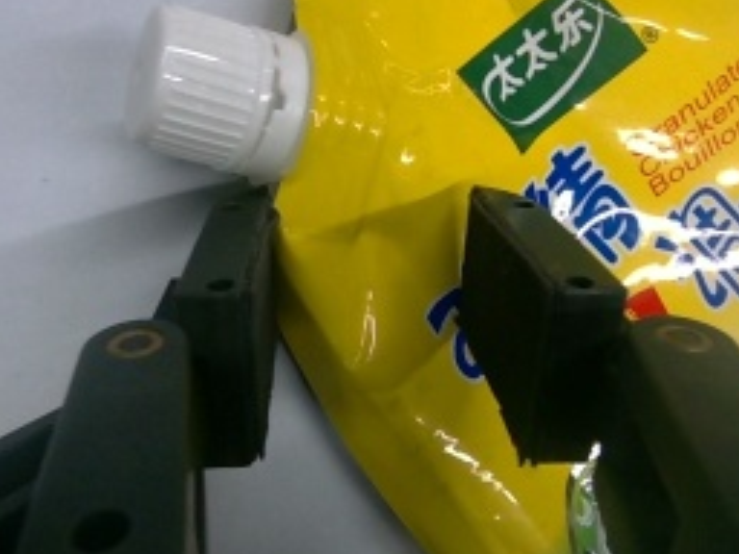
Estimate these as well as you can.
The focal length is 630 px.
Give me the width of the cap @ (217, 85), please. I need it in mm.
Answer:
Approx. 24 mm.
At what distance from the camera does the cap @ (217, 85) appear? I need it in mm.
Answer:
Approx. 83 mm.
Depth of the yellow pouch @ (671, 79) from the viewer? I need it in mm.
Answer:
Approx. 113 mm.
